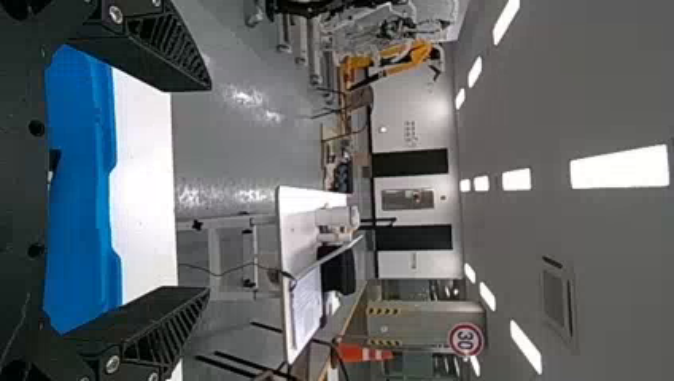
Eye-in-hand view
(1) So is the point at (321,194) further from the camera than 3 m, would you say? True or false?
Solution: false
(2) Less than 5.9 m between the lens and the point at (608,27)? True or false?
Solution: true
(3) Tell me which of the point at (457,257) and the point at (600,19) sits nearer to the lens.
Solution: the point at (600,19)
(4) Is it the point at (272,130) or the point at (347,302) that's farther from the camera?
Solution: the point at (347,302)
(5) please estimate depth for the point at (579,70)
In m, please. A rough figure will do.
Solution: 3.2 m
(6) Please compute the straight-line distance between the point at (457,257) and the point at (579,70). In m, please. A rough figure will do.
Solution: 6.9 m
